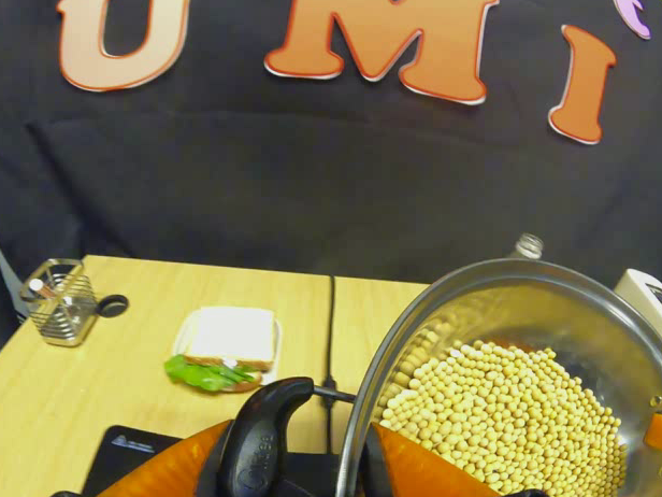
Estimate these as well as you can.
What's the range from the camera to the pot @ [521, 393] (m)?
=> 0.199 meters
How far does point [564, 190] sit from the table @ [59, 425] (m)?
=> 0.948 meters
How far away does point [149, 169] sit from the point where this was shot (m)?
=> 0.550 meters
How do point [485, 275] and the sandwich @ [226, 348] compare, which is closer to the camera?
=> point [485, 275]
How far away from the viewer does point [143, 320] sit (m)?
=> 0.446 meters
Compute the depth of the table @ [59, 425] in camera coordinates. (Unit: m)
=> 0.249 meters
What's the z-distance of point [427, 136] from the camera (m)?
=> 0.539 meters
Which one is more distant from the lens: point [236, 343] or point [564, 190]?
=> point [564, 190]
